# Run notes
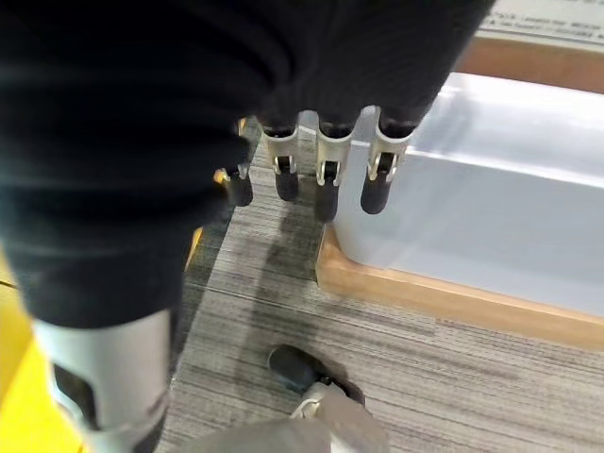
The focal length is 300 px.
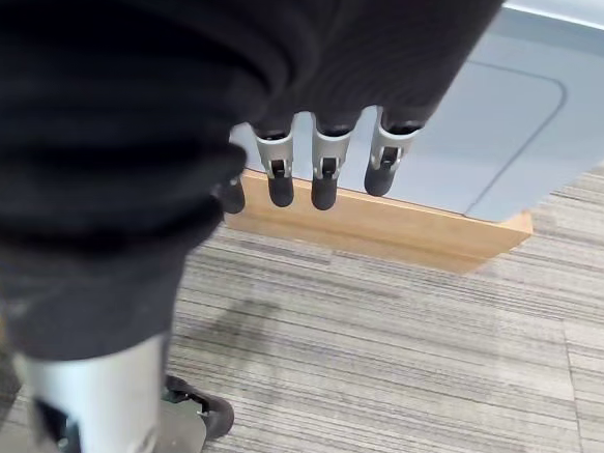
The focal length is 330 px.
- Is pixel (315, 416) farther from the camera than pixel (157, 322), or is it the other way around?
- pixel (315, 416)
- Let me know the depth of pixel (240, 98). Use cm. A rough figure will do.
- 6cm
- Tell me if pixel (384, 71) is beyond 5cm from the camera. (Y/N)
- Y
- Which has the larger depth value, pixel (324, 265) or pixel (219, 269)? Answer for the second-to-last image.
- pixel (219, 269)
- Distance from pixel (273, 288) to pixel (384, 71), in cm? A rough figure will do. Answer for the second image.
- 57cm
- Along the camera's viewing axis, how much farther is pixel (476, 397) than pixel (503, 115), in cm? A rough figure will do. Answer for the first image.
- 40cm
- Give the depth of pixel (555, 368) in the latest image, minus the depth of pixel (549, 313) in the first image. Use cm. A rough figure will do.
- 23cm
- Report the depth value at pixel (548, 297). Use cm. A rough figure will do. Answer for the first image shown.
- 36cm
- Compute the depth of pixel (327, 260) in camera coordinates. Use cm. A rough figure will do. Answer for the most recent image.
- 68cm
